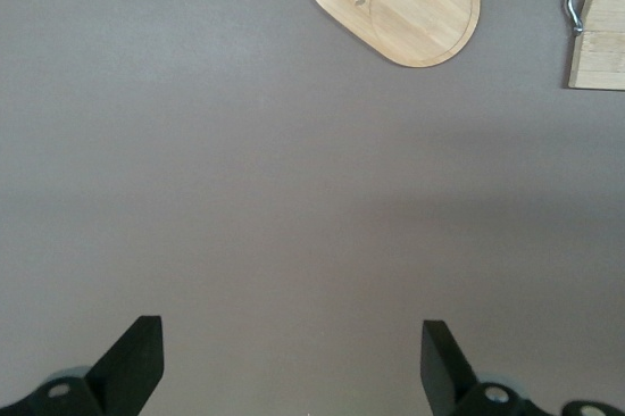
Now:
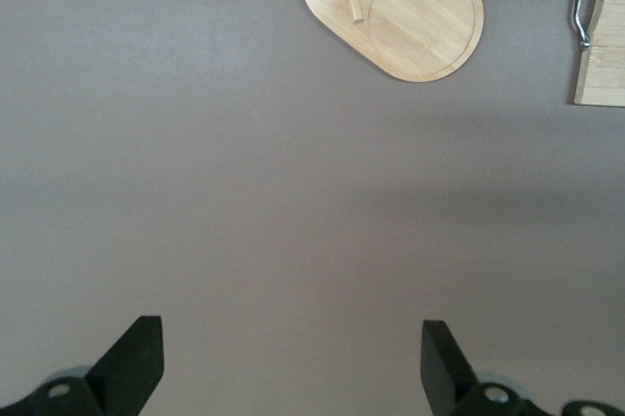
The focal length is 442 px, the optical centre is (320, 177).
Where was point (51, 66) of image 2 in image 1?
[68, 55]
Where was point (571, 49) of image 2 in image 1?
[564, 34]
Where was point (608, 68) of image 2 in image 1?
[601, 52]
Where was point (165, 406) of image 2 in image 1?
[174, 386]
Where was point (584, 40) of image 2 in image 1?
[577, 26]
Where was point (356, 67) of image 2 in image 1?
[358, 54]
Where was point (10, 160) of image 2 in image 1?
[28, 146]
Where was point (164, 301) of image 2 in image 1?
[174, 283]
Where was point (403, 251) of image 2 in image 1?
[405, 232]
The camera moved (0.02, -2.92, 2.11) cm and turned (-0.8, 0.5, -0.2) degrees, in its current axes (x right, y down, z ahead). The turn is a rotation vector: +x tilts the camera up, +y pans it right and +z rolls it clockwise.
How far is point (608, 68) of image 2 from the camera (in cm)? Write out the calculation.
Same point in image 1: (601, 52)
Lens distortion: small
With the camera's turn undone = (601, 52) rotated by (0.8, -0.5, 0.2) degrees = (597, 47)
Parallax in y = 47 − 68 = -21 px
Pixels from centre = 47 − 177 = -130 px
Depth = (focal length × move down − pixels from centre × move ahead) ÷ parallax = (442 × (-2.92) − (-130) × 2.11) ÷ (-21) = (-1290.64 − (-274.3)) ÷ (-21) = -1016.34 ÷ (-21) = 48.4 cm
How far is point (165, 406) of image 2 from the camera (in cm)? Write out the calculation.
Same point in image 1: (174, 386)
Lens distortion: small
With the camera's turn undone = (174, 386) rotated by (0.8, -0.5, 0.2) degrees = (170, 379)
Parallax in y = 379 − 406 = -27 px
Pixels from centre = 379 − 177 = 202 px
Depth = (focal length × move down − pixels from centre × move ahead) ÷ parallax = (442 × (-2.92) − 202 × 2.11) ÷ (-27) = (-1290.64 − 426.22) ÷ (-27) = -1716.86 ÷ (-27) = 63.6 cm
